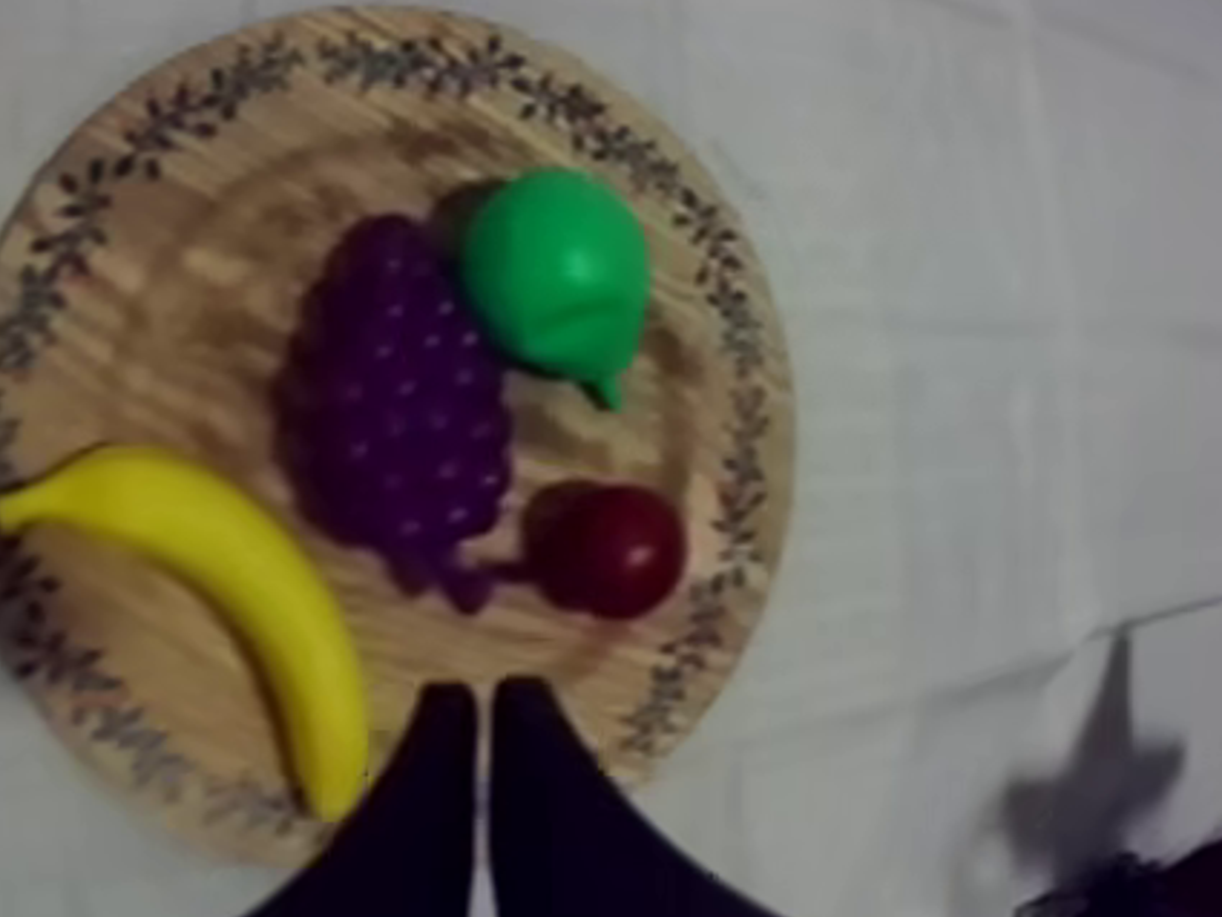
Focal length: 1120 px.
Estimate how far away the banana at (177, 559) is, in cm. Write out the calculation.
Physical span ≈ 13.2 cm
Edge pixels: (71, 464), (366, 730)
Apparent span = √((366 - 71)² + (730 - 464)²) = 397 px
Distance from the camera = focal length × physical span / apparent span = 1120 × 13.2 / 397 = 37.2 cm
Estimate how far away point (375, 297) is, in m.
0.370
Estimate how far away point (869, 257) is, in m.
0.491
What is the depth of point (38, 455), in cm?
36.1
